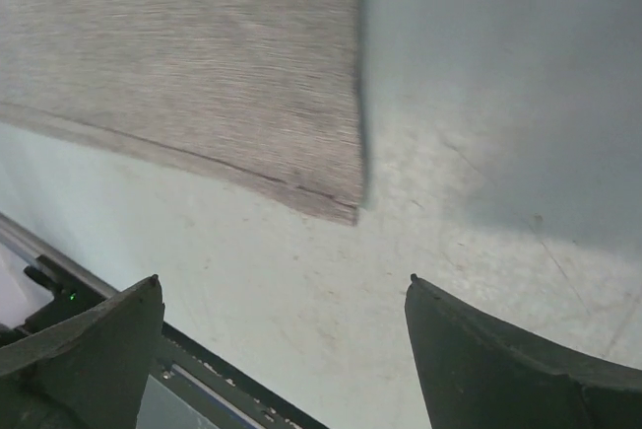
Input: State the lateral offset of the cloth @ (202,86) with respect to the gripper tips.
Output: Estimate: 3.8cm left.
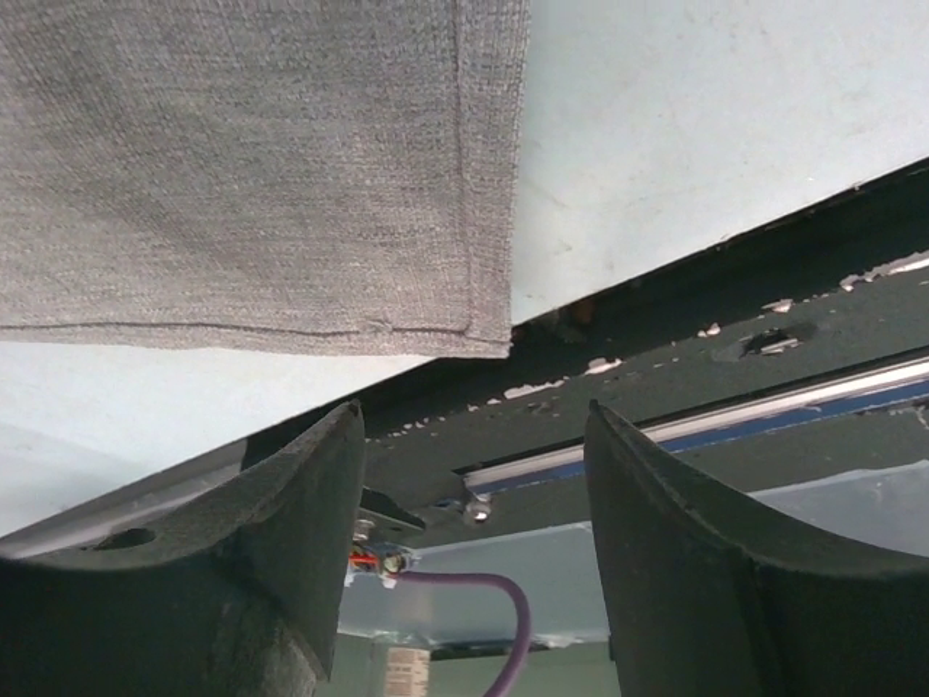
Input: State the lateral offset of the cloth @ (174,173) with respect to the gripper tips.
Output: Estimate: 5.7cm left.
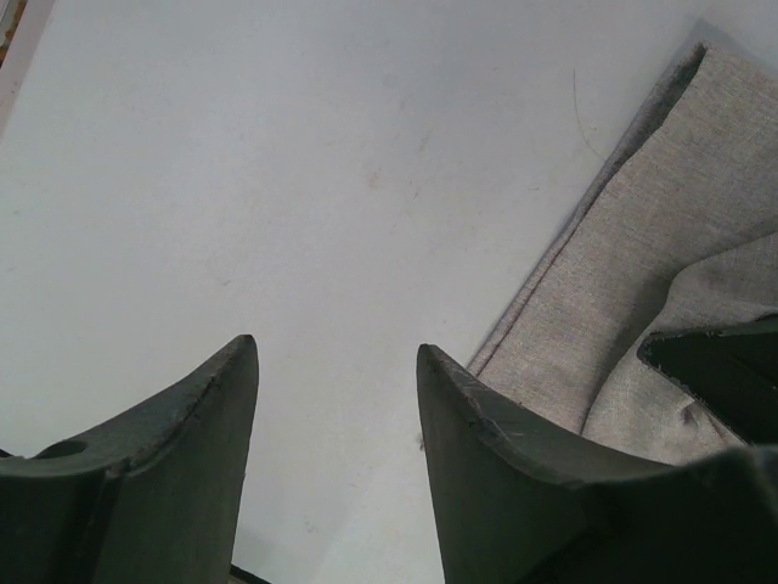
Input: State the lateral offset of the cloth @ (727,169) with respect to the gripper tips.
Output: Estimate: 19.3cm right.
